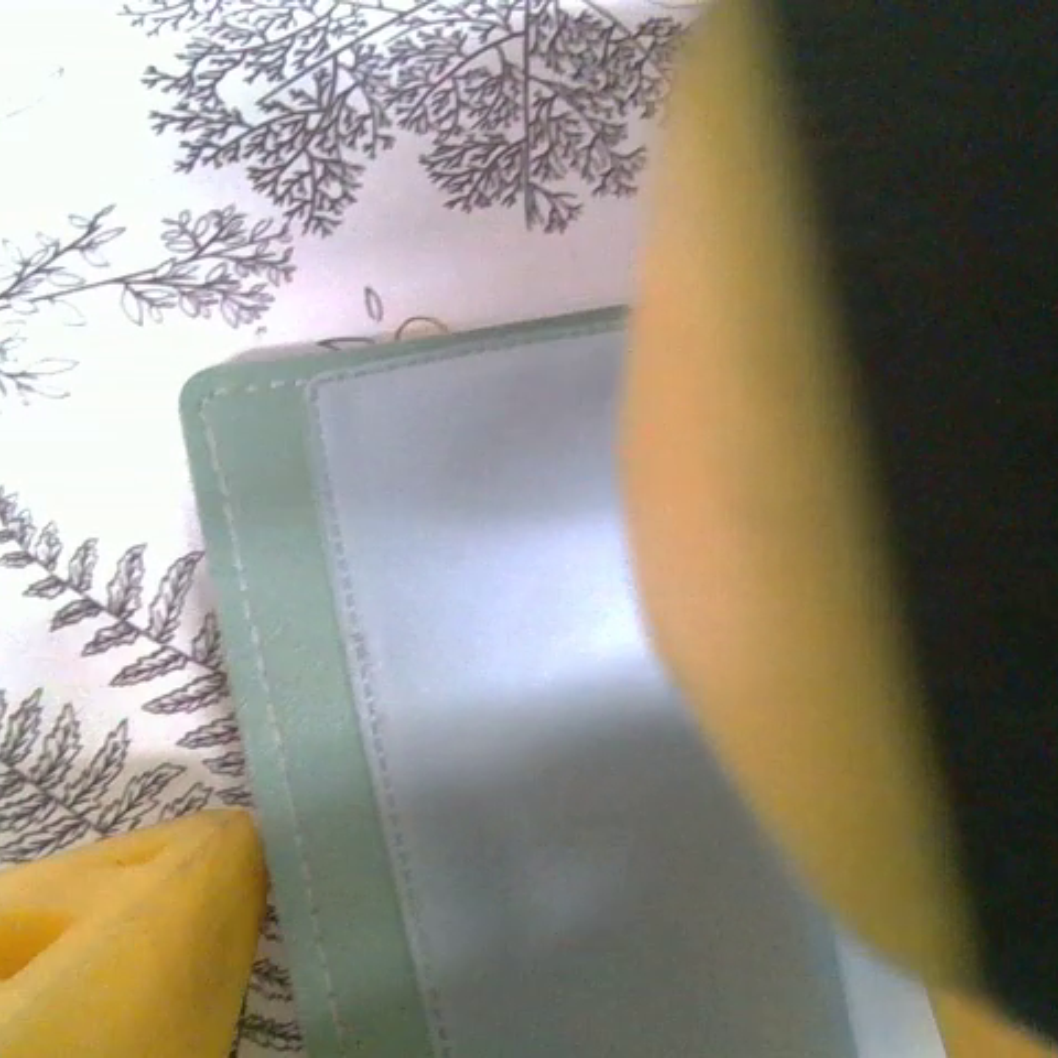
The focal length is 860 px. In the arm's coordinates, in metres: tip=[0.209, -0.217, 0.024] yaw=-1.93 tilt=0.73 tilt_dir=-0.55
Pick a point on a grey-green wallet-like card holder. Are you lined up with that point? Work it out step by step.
Grey-green wallet-like card holder: pixel (521, 869)
Going straight down, the gripper lands at: (573, 840)
Error right in the picture ≈ -0.006 m
Error up in the picture ≈ -0.003 m
Picture right, in the arm's axes = (cos(yaw), sin(yaw)) = (cos(-1.93), sin(-1.93)) = (-0.352, -0.936)
Picture up, in the arm's axes = (-sin(yaw), cos(yaw)) = (0.936, -0.352)
Move = error right × picture right + error up × picture up = -0.006 × (-0.352, -0.936) + (-0.003) × (0.936, -0.352) = (-0.001, 0.007) m
Goal = tip + move = (0.209, -0.217) + (-0.001, 0.007) = (0.208, -0.210) m
Distance to move = √((-0.001)² + 0.007²) = 0.007 m
Lined up (within 0.02 m)? 0.007 < 0.02, so yes
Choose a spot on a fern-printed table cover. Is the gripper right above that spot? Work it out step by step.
Fern-printed table cover: pixel (109, 197)
Going straight down, the gripper lands at: (573, 840)
Error right in the picture ≈ -0.062 m
Error up in the picture ≈ 0.082 m
Picture right, in the arm's axes = (cos(yaw), sin(yaw)) = (cos(-1.93), sin(-1.93)) = (-0.352, -0.936)
Picture up, in the arm's axes = (-sin(yaw), cos(yaw)) = (0.936, -0.352)
Move = error right × picture right + error up × picture up = -0.062 × (-0.352, -0.936) + 0.082 × (0.936, -0.352) = (0.099, 0.029) m
Goal = tip + move = (0.209, -0.217) + (0.099, 0.029) = (0.308, -0.188) m
Distance to move = √(0.099² + 0.029²) = 0.103 m
Lined up (within 0.02 m)? 0.103 ≥ 0.02, so no
